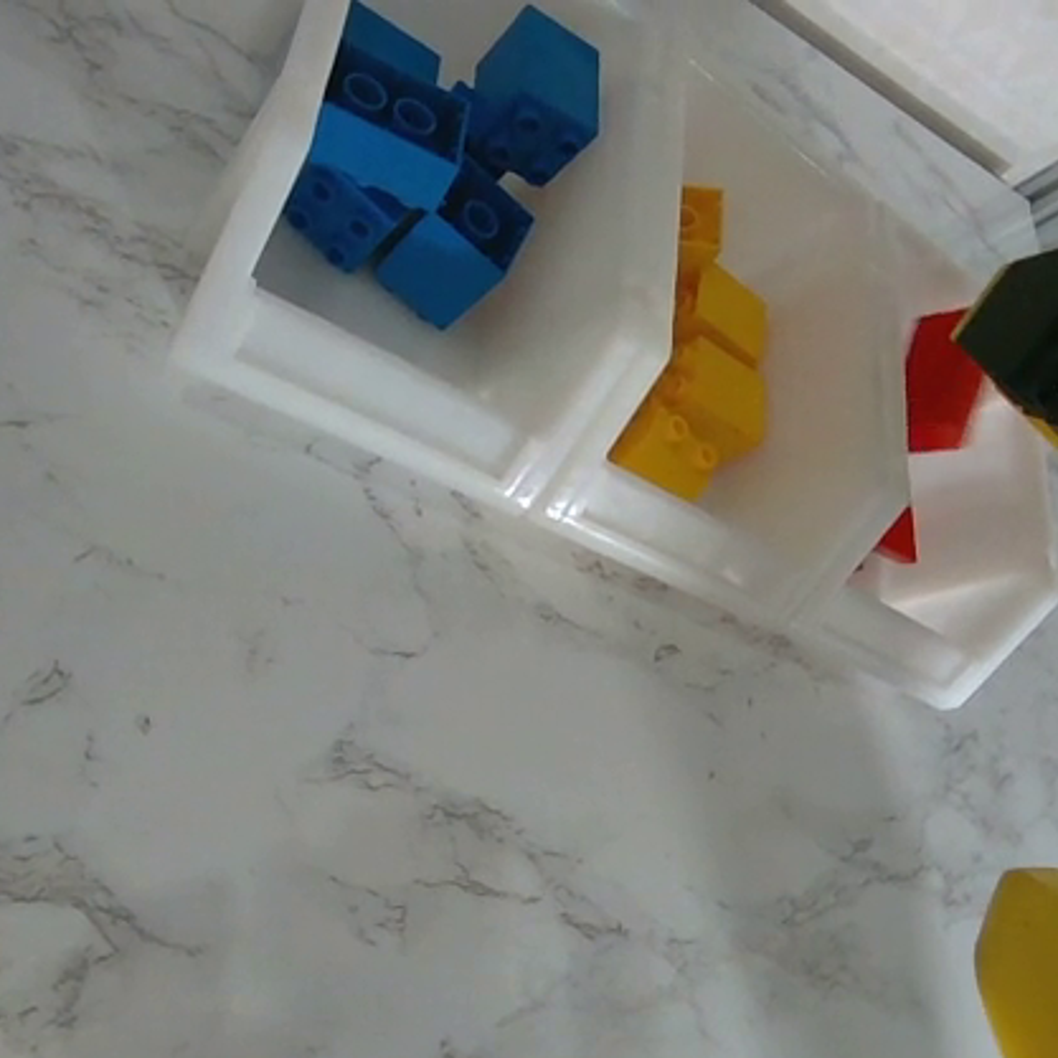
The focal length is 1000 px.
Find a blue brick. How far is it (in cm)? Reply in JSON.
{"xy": [455, 254], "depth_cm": 31.5}
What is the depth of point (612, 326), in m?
0.293
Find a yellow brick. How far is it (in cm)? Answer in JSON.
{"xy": [658, 445], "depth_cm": 36.4}
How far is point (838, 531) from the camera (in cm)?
35.8
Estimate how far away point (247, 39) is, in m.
0.339
